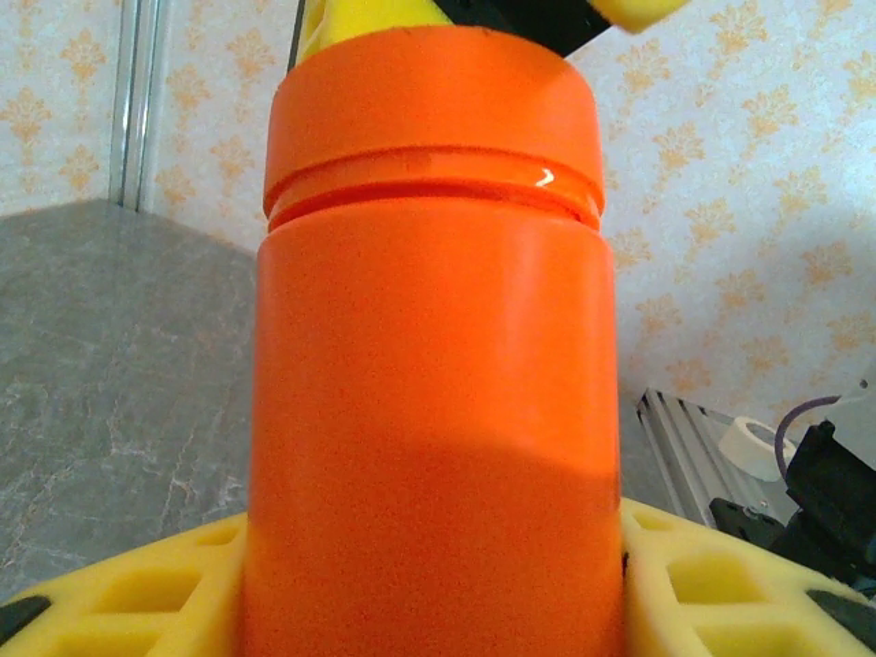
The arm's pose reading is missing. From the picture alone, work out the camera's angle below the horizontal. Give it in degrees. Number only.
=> 24
